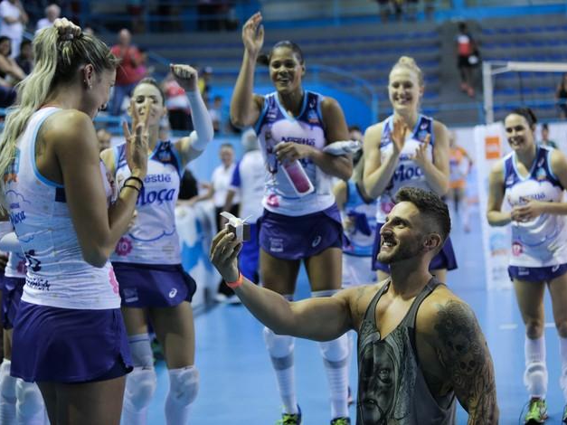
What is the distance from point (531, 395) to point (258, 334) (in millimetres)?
3416

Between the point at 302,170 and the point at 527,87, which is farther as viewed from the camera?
the point at 527,87

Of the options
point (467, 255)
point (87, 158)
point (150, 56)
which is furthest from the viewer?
point (150, 56)

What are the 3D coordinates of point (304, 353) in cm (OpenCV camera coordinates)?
(17, 112, 715)

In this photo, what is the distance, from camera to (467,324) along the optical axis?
2.70 m

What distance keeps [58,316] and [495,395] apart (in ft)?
4.42

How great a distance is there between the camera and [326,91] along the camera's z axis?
65.2ft

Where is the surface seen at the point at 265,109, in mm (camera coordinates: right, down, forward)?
(-98, -557, 4866)

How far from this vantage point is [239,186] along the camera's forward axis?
993 cm

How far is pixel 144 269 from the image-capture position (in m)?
4.31

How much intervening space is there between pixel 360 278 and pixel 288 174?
2268 mm

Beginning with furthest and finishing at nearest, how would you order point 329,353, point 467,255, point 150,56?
point 150,56 > point 467,255 > point 329,353

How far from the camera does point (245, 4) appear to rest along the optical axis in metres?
24.1

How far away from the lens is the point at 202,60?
22556mm

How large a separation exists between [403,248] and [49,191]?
1.12m

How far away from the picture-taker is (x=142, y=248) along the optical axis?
432 cm

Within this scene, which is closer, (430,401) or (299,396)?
(430,401)

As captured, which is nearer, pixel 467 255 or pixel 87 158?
pixel 87 158

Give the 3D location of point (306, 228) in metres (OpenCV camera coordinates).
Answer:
(0.12, 0.08, 4.79)

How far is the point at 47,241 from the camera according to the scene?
2763 mm

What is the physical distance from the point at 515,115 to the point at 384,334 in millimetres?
2678

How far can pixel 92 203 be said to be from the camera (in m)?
2.62

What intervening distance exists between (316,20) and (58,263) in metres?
22.6
